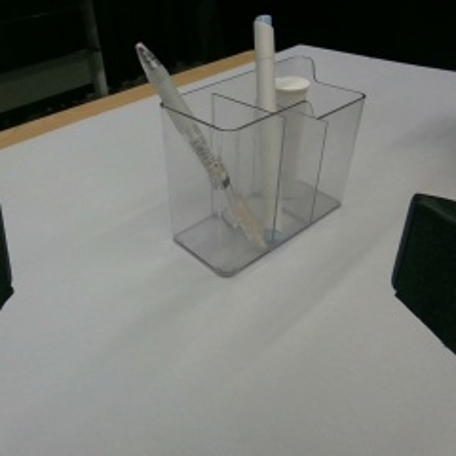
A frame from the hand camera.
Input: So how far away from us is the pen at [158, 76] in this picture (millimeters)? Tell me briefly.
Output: Measured from the camera, the pen at [158, 76] is 231 mm away.
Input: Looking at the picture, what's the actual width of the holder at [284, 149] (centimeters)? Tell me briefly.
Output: The estimated width of the holder at [284, 149] is 13.3 cm.
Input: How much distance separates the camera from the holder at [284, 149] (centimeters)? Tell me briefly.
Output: The range from the camera to the holder at [284, 149] is 23.5 cm.
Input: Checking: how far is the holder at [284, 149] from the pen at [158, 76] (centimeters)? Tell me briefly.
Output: The Euclidean distance from the holder at [284, 149] to the pen at [158, 76] measures 8.2 cm.
